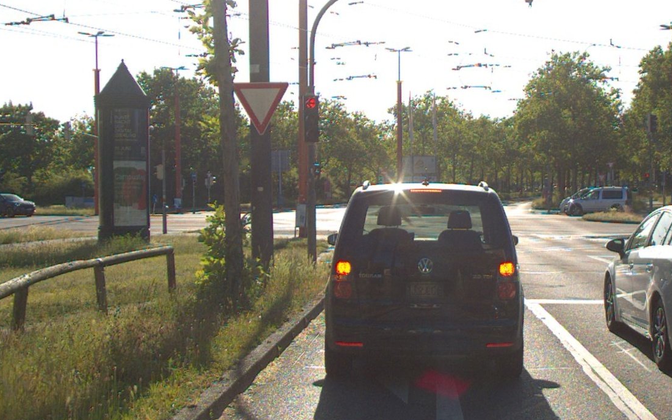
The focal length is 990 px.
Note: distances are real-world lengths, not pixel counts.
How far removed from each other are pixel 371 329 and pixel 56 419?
2.67 metres

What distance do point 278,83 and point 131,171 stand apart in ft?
55.3

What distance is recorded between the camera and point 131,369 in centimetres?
753

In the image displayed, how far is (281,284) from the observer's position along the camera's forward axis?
13814 mm

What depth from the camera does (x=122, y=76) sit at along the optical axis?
3085 cm

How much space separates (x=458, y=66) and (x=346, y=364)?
74.7 feet

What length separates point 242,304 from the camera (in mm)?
11941

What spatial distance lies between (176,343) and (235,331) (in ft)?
3.73

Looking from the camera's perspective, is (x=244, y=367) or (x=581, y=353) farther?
(x=581, y=353)

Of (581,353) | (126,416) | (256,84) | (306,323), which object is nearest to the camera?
(126,416)

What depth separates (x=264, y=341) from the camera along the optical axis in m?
9.70

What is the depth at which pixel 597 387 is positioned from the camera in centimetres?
792

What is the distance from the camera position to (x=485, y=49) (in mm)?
36197

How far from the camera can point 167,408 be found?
21.6ft

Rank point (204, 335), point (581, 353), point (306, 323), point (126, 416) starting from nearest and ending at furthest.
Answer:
point (126, 416), point (204, 335), point (581, 353), point (306, 323)

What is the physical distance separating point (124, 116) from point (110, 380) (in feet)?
79.9

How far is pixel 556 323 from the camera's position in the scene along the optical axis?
1181 cm

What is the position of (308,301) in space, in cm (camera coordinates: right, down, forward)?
(-36, 114, 1306)

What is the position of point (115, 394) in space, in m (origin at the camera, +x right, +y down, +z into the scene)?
(-1.44, 1.16, 6.69)

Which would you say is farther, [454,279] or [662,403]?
[454,279]

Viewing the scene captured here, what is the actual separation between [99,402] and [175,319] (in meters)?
3.63

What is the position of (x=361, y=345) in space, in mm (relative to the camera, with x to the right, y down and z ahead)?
(208, 1044, 8025)
